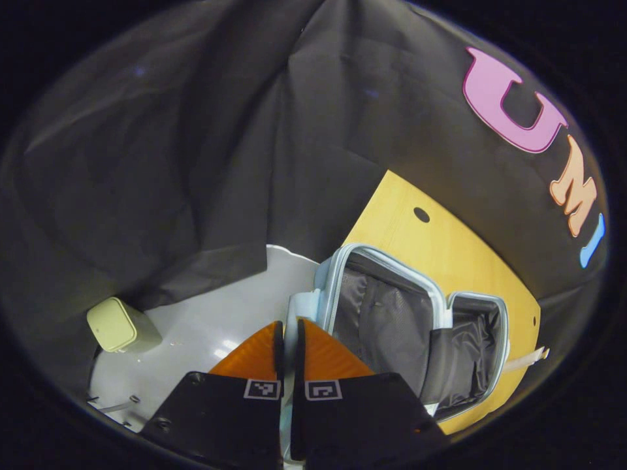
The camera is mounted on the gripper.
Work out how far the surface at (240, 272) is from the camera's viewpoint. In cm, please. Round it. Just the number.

92

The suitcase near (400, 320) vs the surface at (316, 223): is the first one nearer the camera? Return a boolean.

True

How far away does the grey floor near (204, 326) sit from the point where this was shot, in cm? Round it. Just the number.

75

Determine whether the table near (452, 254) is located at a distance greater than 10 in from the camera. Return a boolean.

True

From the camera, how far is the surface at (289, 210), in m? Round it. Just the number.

0.89

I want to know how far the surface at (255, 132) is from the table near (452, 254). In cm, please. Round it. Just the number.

66

